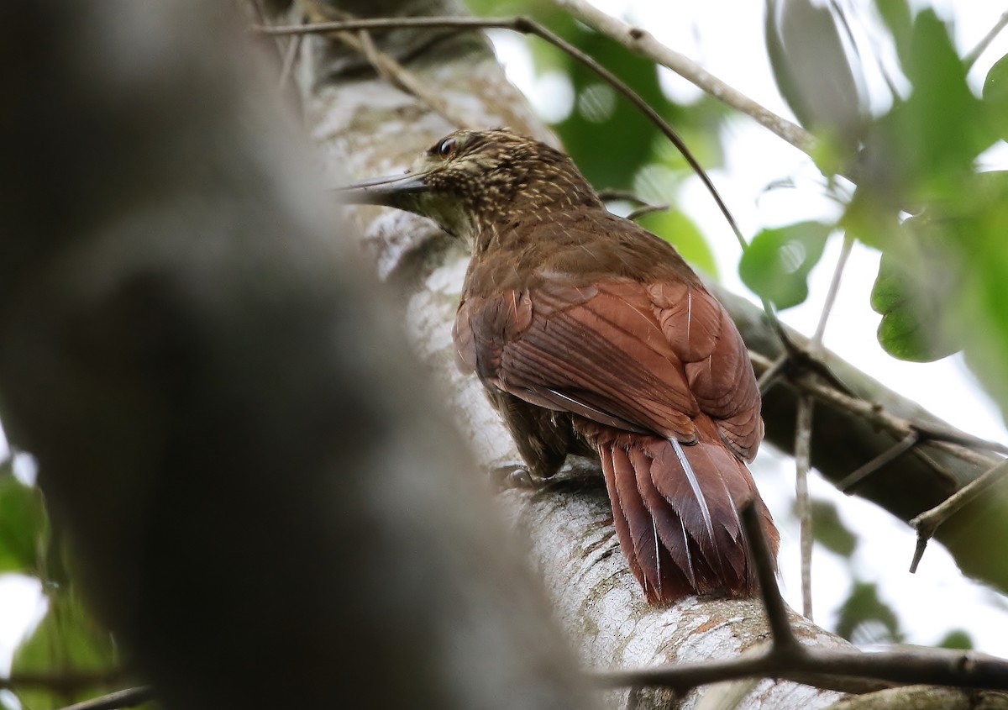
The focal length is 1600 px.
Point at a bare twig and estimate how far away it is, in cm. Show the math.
Location: (586, 61)
Edge pixels: (256, 29), (796, 348)
Span in the image = sqrt((796 - 256)^2 + (348 - 29)^2) = 627 px
Physical span ≈ 26.4 cm
Depth = focal length * physical span / span in the image = 1600 * 26.4 / 627 = 67.4 cm
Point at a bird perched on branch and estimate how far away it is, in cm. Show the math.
Location: (601, 352)
Edge pixels: (452, 134), (754, 590)
Span in the image = sqrt((754 - 452)^2 + (590 - 134)^2) = 547 px
Physical span ≈ 19.5 cm
Depth = focal length * physical span / span in the image = 1600 * 19.5 / 547 = 57.0 cm
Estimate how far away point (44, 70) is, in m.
0.30
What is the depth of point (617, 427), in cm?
53.6
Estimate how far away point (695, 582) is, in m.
0.46
